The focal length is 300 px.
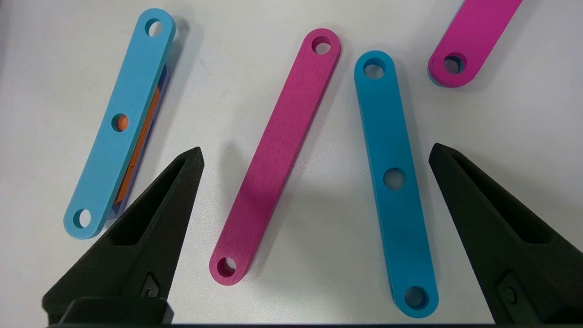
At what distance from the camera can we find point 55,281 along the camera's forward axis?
0.156m

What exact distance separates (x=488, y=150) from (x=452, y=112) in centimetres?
2.3

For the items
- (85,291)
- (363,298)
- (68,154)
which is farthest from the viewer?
(68,154)

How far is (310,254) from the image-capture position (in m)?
0.137

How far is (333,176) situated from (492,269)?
71mm

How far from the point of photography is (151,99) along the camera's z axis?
0.146 m

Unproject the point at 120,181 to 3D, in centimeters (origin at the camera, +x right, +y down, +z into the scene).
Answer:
(-8.5, 0.6, 14.5)

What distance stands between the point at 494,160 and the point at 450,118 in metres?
0.026

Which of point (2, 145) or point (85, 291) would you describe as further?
point (2, 145)

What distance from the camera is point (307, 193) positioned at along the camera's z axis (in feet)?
0.459

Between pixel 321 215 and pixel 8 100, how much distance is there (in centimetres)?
19.0

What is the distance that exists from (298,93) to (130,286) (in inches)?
3.96

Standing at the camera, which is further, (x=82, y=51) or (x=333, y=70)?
(x=82, y=51)

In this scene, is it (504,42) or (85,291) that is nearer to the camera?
(85,291)

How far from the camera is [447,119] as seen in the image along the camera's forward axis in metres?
0.133

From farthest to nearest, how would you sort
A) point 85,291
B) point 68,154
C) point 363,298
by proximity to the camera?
point 68,154, point 363,298, point 85,291

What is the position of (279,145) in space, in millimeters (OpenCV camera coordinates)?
(-7, -10, 137)

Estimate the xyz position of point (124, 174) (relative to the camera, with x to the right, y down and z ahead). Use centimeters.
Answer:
(-8.4, 0.3, 14.5)

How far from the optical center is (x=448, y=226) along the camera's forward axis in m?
0.129

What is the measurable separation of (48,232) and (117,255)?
0.405 ft

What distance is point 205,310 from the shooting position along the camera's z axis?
142 mm

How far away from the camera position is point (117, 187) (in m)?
0.144

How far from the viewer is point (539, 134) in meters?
0.127
